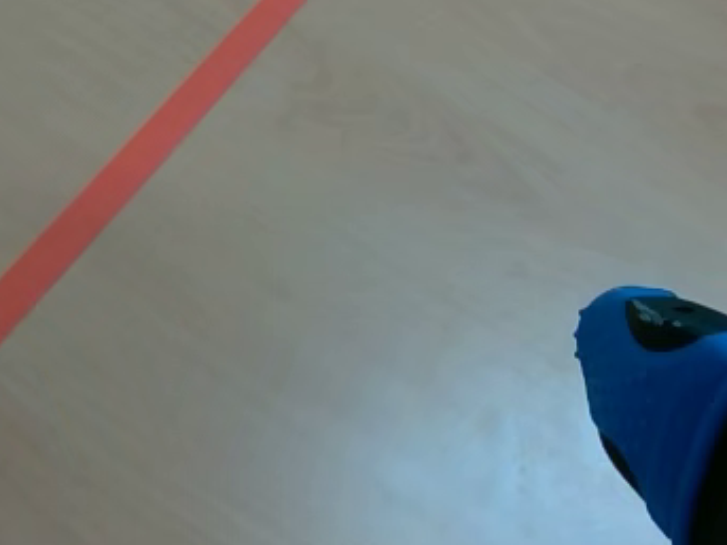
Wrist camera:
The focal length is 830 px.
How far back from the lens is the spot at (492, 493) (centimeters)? 33.6
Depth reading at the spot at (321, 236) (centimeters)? 38.1
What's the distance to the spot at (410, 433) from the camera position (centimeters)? 34.2
